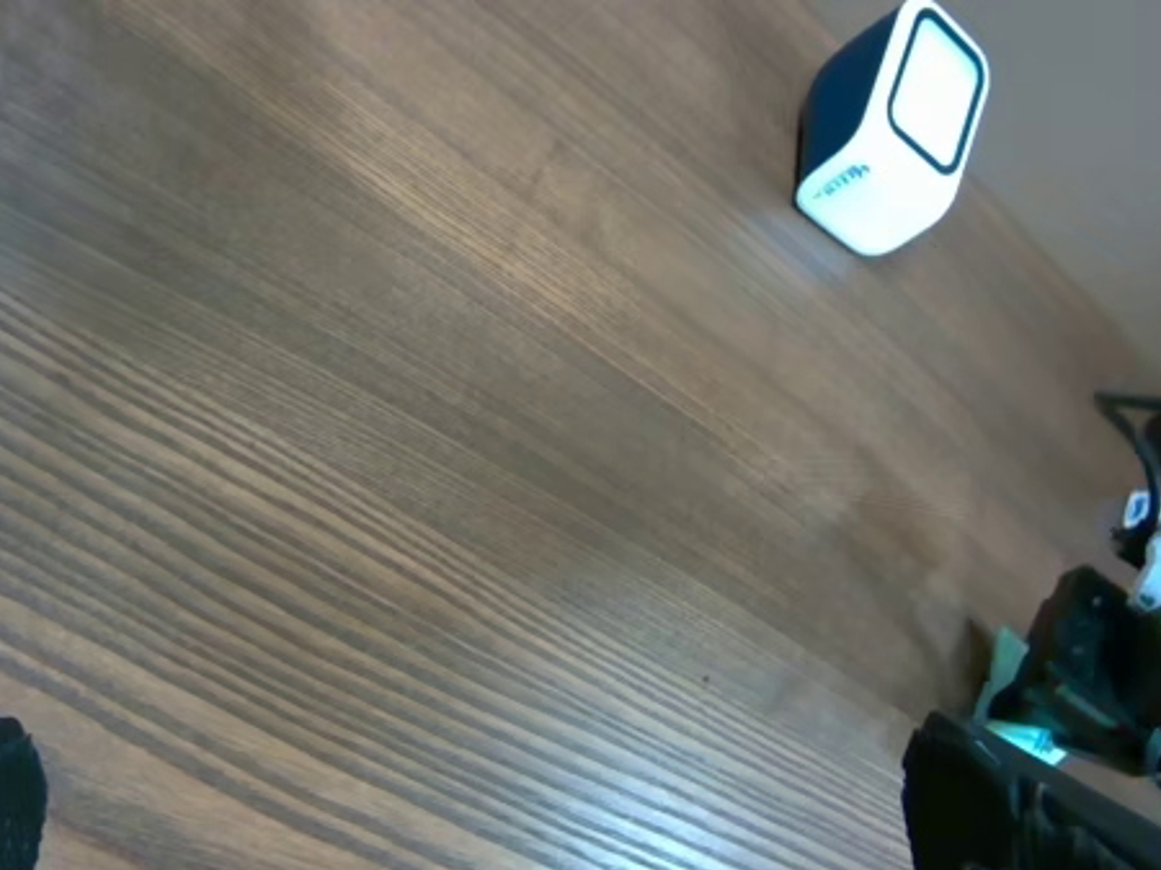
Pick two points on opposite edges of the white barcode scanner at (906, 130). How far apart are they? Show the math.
True span ≈ 10.1 cm
Edge pixels: (809, 100), (969, 150)
Span in pixels = √((969 − 809)² + (150 − 100)²) = 168 px
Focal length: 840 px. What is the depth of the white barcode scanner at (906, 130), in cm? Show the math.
Distance = focal length × true span / span in pixels = 840 × 10.1 / 168 = 50.5 cm
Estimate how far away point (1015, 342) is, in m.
0.642
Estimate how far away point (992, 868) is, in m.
0.077
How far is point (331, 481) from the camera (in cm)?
31.0
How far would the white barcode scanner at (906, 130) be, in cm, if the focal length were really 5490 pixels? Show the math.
Distance = focal length × true span / span in pixels = 5490 × 10.1 / 168 = 330.1 cm
